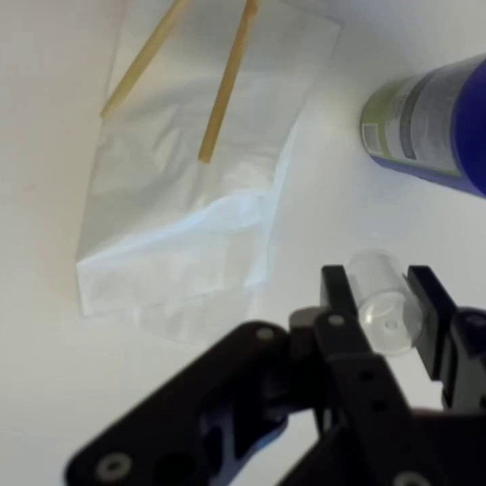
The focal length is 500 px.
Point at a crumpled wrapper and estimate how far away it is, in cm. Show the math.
Position in the image: (173, 216)
Edge pixels: (101, 133), (280, 186)
Apparent size = √((280 - 101)² + (186 - 133)²) = 187 px
Actual size ≈ 10.1 cm
Distance = focal length × actual size / apparent size = 500 × 10.1 / 187 = 27.0 cm
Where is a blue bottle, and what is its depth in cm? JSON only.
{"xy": [484, 136], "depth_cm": 15.8}
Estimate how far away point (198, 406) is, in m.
0.095
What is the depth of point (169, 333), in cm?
29.9
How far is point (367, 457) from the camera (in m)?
0.074
